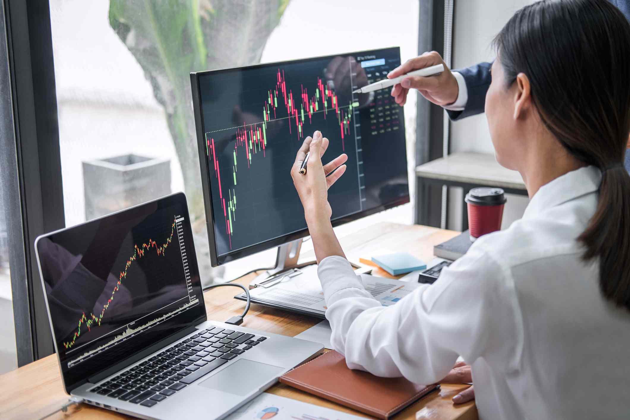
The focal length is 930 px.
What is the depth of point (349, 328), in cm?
138.7
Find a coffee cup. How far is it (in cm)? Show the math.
Pixel: (484, 210)
Endpoints: (473, 241), (490, 187)
Apparent size = √((490 - 473)² + (241 - 187)²) = 57 px
Physical size ≈ 11.6 cm
Distance = focal length · physical size / apparent size = 930 · 11.6 / 57 = 189.3 cm
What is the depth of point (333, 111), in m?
1.743
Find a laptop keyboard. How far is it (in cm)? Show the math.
Pixel: (178, 366)
Endpoints: (97, 394), (266, 337)
Apparent size = √((266 - 97)² + (394 - 337)²) = 178 px
Physical size ≈ 27.7 cm
Distance = focal length · physical size / apparent size = 930 · 27.7 / 178 = 144.7 cm
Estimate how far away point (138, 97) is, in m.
1.867
